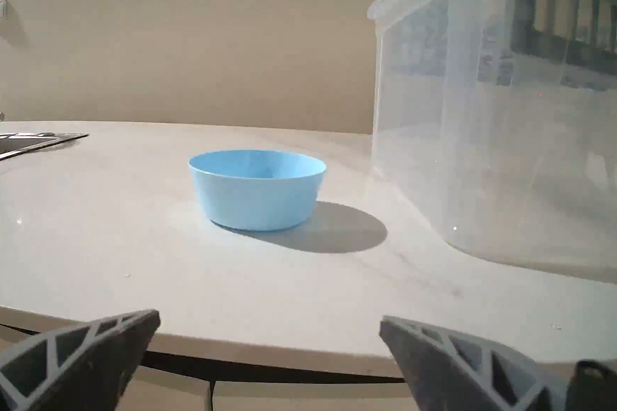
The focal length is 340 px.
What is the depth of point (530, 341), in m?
0.158
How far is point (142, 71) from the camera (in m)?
1.096
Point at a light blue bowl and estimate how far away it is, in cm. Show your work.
Location: (248, 190)
Edge pixels: (196, 190), (318, 190)
Size in the image = 318 - 196 = 122 px
True size ≈ 9.7 cm
Distance from the camera = focal length × true size / size in the image = 340 × 9.7 / 122 = 27.0 cm
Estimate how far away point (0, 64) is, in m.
1.080
